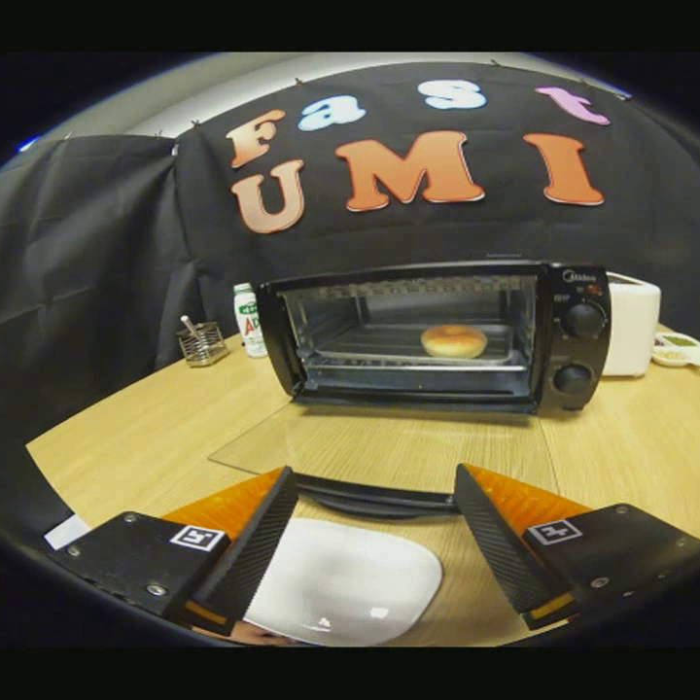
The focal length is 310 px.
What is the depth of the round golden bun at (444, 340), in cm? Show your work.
True span: about 7.4 cm
Edges: (421, 339), (487, 343)
Span in the image = sqrt((487 - 421)^2 + (343 - 339)^2) = 66 px
Distance = focal length * true span / span in the image = 310 * 7.4 / 66 = 34.8 cm
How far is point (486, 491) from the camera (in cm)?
11.3
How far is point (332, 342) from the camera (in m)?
0.430
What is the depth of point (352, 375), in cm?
38.1
